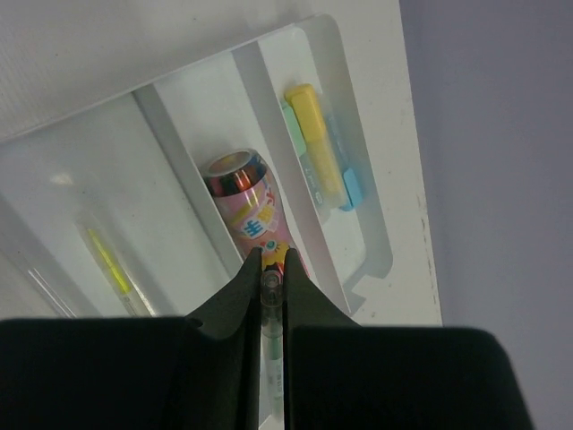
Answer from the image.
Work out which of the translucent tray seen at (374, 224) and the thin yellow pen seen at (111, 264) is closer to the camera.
the thin yellow pen
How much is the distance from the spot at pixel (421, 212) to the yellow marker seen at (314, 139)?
10.1 inches
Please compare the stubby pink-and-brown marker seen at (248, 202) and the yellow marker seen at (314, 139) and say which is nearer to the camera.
the stubby pink-and-brown marker
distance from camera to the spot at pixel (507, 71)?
14.7 inches
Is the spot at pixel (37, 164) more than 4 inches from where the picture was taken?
yes
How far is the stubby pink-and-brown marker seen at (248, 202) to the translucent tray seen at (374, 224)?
7.3 inches
